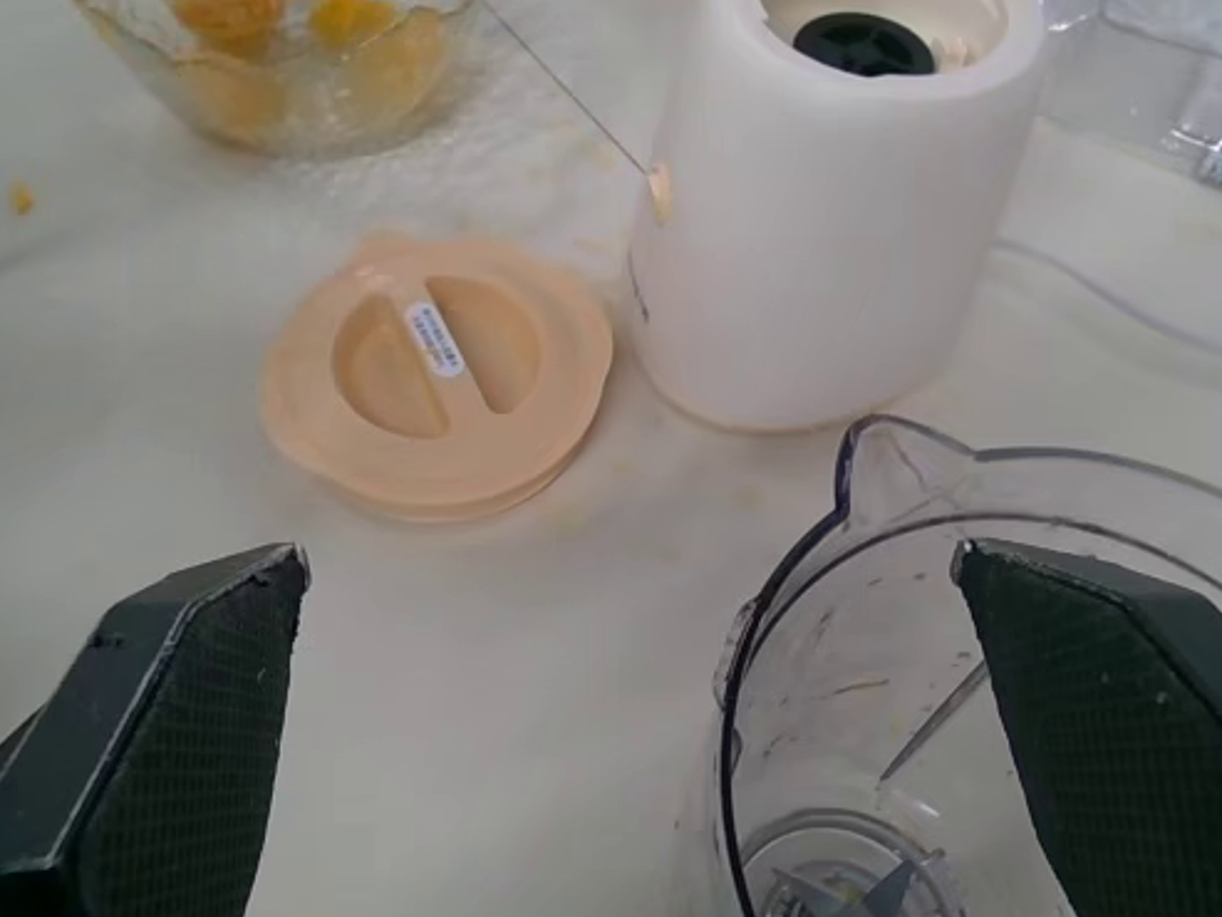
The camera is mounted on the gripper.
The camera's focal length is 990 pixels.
Q1. How wide is the cream lid located at (437, 375) where the fingers would close on it?
A1. My estimate is 12.0 cm.

Q2. I want to know how far the cream lid located at (437, 375) is from the camera.
A2. It's roughly 35.8 cm from the lens.

